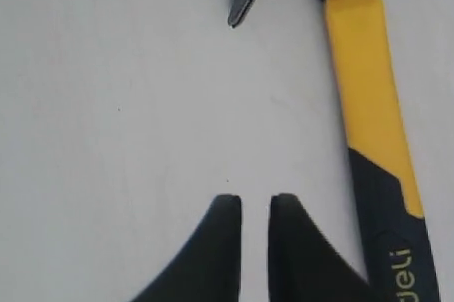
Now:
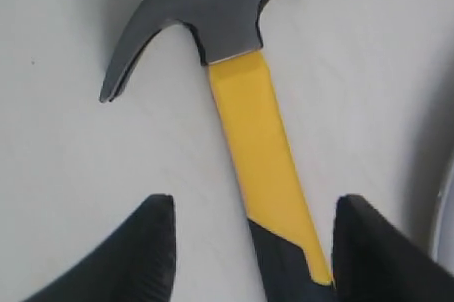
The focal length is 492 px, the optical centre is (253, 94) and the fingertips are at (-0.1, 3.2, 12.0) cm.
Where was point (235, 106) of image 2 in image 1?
[347, 39]
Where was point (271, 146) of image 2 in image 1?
[377, 79]
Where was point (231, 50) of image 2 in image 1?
out of view
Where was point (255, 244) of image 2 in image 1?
[353, 171]
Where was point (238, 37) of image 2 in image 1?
out of view
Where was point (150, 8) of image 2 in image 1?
out of view
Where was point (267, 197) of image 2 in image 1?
[369, 128]
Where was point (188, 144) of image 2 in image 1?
[296, 74]
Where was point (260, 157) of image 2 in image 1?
[366, 87]
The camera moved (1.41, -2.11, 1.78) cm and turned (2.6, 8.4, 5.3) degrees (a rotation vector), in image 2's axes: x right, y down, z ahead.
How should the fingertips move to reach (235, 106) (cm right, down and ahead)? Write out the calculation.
Same point in image 1: (347, 39)
Lens distortion: small
Without the rotation = (347, 39) rotated by (-2.6, -8.4, -5.3) degrees = (269, 57)
Shift in y = 57 - 106 = -49 px
Pixels from centre = 57 - 94 = -37 px
Depth = (focal length * move down - pixels from centre * move ahead) / shift = (492 * (-2.11) - (-37) * 1.78) / (-49) = (-1038.12 - (-65.86)) / (-49) = -972.26 / (-49) = 19.8 cm
Right of the camera = (x - centre x) * depth / focal length = (235 - 253) * 19.8 / 492 = -0.7 cm
Down from the camera = (y - centre y) * depth / focal length = (106 - 94) * 19.8 / 492 = 0.5 cm
From the fingertips = (right, down, depth) - fingertips = (-0.7, 0.5, 19.8) - (-0.1, 3.2, 12.0) = (-0.6, -2.7, 7.8) cm
Between the fingers? no
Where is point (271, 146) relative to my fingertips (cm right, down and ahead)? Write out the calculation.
Same point in image 1: (377, 79)
Lens distortion: small
Without the rotation = (377, 79) rotated by (-2.6, -8.4, -5.3) degrees = (302, 94)
Shift in y = 94 - 146 = -52 px
Pixels from centre = 94 - 94 = 0 px
Depth = (focal length * move down - pixels from centre * move ahead) / shift = (492 * (-2.11) - 0 * 1.78) / (-52) = (-1038.12 - 0) / (-52) = -1038.12 / (-52) = 20.0 cm
Right of the camera = (x - centre x) * depth / focal length = (271 - 253) * 20.0 / 492 = 0.7 cm
Down from the camera = (y - centre y) * depth / focal length = (146 - 94) * 20.0 / 492 = 2.1 cm
From the fingertips = (right, down, depth) - fingertips = (0.7, 2.1, 20.0) - (-0.1, 3.2, 12.0) = (0.8, -1.1, 8.0) cm
Between the fingers? no
